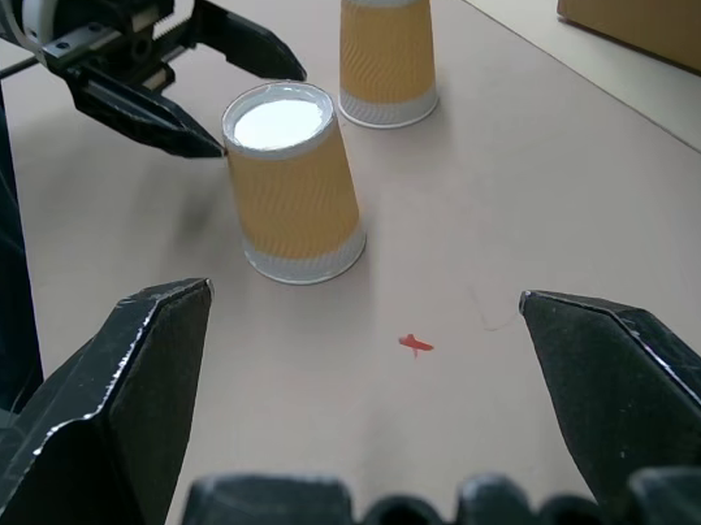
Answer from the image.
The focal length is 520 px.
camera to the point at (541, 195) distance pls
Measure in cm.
Approx. 30.3cm

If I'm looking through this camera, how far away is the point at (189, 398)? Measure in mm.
Approx. 86mm

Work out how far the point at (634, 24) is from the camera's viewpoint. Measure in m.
Approx. 0.379m

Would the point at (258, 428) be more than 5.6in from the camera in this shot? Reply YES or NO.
YES

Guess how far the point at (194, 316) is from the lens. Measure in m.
Approx. 0.091m

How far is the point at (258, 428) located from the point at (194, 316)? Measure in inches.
Approx. 5.8in

